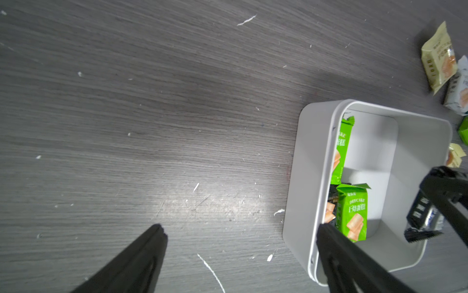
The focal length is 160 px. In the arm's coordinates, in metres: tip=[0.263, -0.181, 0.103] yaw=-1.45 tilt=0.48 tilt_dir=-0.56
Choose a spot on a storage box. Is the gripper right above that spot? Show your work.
Storage box: pixel (398, 141)
Spot straight below the gripper: (210, 183)
Error right in the image ≈ 0.287 m
Error up in the image ≈ 0.036 m
Image right, in the arm's axes = (cos(yaw), sin(yaw)) = (cos(-1.45), sin(-1.45)) = (0.121, -0.993)
Image up, in the arm's axes = (-sin(yaw), cos(yaw)) = (0.993, 0.121)
Move = error right × image right + error up × image up = 0.287 × (0.121, -0.993) + 0.036 × (0.993, 0.121) = (0.070, -0.281) m
Target = tip + move = (0.263, -0.181) + (0.070, -0.281) = (0.333, -0.462) m
Distance to move = √(0.070² + (-0.281)²) = 0.290 m
Lined up (within 0.02 m)? 0.290 ≥ 0.02, so no
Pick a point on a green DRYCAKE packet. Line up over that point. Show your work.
Green DRYCAKE packet: pixel (346, 122)
Spot straight below the gripper: (210, 183)
Error right in the image ≈ 0.151 m
Error up in the image ≈ 0.062 m
Image right, in the arm's axes = (cos(yaw), sin(yaw)) = (cos(-1.45), sin(-1.45)) = (0.121, -0.993)
Image up, in the arm's axes = (-sin(yaw), cos(yaw)) = (0.993, 0.121)
Move = error right × image right + error up × image up = 0.151 × (0.121, -0.993) + 0.062 × (0.993, 0.121) = (0.080, -0.142) m
Target = tip + move = (0.263, -0.181) + (0.080, -0.142) = (0.343, -0.323) m
Distance to move = √(0.080² + (-0.142)²) = 0.163 m
Lined up to begin with (within 0.02 m)? 0.163 ≥ 0.02, so no
